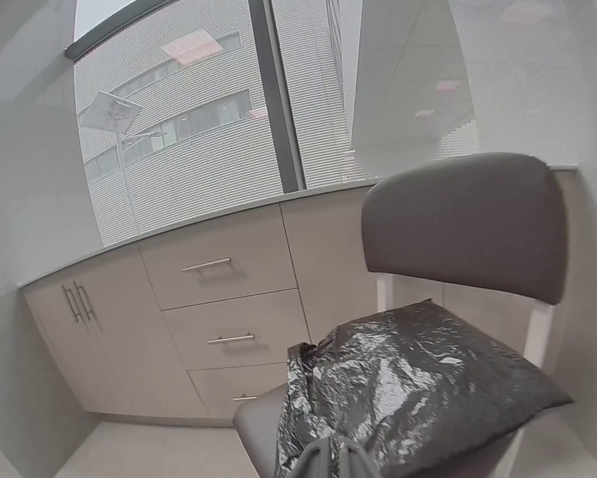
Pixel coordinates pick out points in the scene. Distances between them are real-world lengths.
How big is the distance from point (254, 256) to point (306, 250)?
0.14 metres

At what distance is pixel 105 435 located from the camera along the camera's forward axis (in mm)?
927

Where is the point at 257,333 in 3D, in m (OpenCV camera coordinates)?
(-0.118, 0.262, 0.729)

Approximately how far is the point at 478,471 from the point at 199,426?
3.582 ft

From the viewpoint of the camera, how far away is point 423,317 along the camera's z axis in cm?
46.5

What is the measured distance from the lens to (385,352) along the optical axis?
0.36 meters

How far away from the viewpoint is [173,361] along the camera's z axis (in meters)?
0.80

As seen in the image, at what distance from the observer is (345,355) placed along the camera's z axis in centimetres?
40.5

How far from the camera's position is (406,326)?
44.5cm

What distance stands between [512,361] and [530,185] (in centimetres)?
23.4

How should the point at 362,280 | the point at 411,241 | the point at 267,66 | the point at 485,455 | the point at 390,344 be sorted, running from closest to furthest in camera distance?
the point at 485,455 → the point at 390,344 → the point at 411,241 → the point at 362,280 → the point at 267,66

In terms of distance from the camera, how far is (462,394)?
24.2 cm

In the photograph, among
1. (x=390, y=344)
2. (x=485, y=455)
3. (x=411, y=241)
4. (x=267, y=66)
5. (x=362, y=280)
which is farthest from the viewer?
(x=267, y=66)

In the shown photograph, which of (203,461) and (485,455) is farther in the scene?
(203,461)

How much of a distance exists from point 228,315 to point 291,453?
0.50 meters

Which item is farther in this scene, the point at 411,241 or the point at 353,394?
the point at 411,241

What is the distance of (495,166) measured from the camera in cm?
30.9

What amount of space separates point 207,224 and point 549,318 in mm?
729

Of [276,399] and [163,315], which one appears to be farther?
[163,315]

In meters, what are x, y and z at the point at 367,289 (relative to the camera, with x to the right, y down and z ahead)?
(0.172, 0.125, 0.657)

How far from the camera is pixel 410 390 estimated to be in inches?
10.55

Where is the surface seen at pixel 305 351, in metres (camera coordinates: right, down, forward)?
(0.010, 0.216, 0.495)

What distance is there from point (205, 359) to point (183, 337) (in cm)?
9.8
